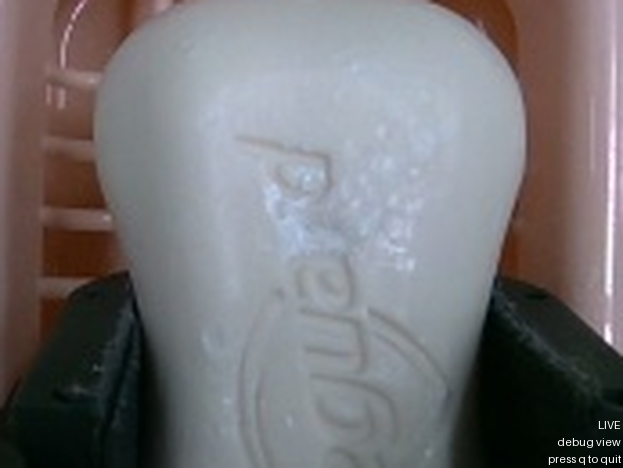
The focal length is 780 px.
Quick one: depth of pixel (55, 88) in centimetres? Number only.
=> 10.2
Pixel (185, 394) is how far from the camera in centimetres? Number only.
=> 7.4
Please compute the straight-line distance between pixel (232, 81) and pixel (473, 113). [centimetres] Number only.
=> 2.3
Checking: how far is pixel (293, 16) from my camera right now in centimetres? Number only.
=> 7.8
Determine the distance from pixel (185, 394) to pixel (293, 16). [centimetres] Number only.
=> 3.8
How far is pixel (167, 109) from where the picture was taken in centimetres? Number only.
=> 7.4
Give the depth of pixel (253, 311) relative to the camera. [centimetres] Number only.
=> 7.3
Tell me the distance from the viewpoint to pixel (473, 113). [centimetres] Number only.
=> 7.7
